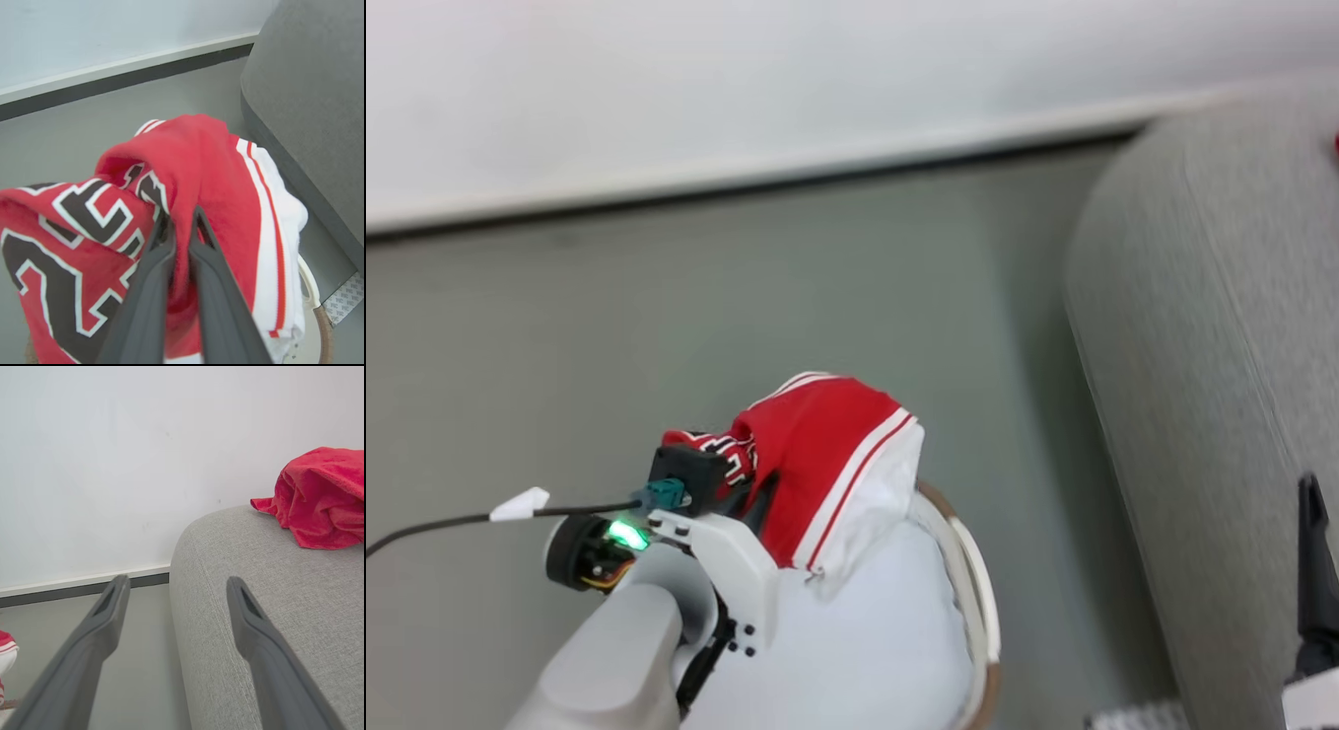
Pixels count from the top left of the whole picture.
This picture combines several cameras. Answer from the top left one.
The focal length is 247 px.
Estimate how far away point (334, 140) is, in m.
0.354
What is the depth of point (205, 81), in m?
0.657
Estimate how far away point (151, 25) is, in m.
0.513
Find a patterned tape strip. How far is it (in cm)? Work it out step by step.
Location: (346, 298)
Edges: (338, 290), (354, 308)
Apparent span = √((354 − 338)² + (308 − 290)²) = 24 px
Physical span ≈ 4.4 cm
Depth = focal length × physical span ÷ apparent span = 247 × 4.4 ÷ 24 = 45.3 cm
